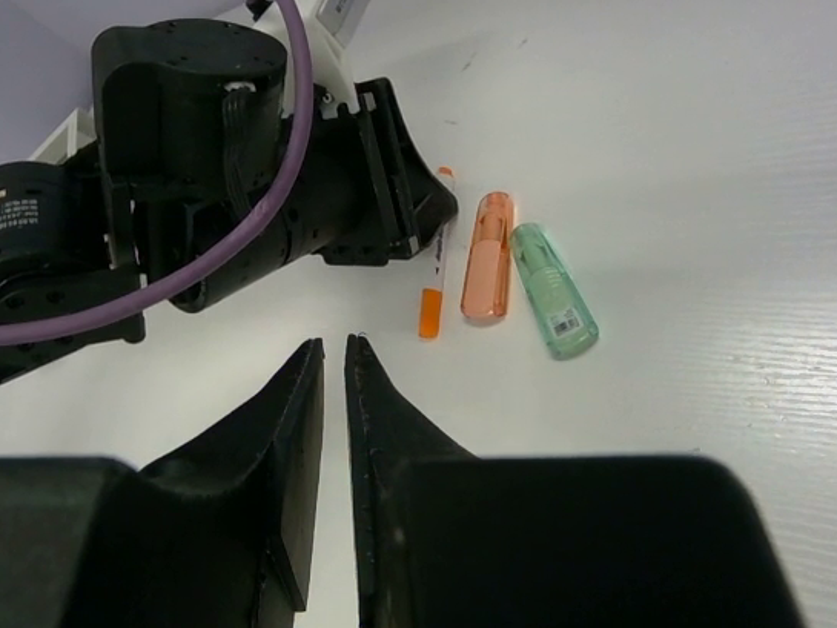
If the aim is to nudge the mint-green marker at (565,324) so it ends up further from the orange marker at (430,320), should the gripper contact the mint-green marker at (565,324) on its right or left side from the camera's perspective?
A) left B) right
Answer:
A
After rotating the image a quarter turn to the right, would the orange marker at (430,320) sit below or above the mint-green marker at (565,324)?
A) below B) above
Answer:
B
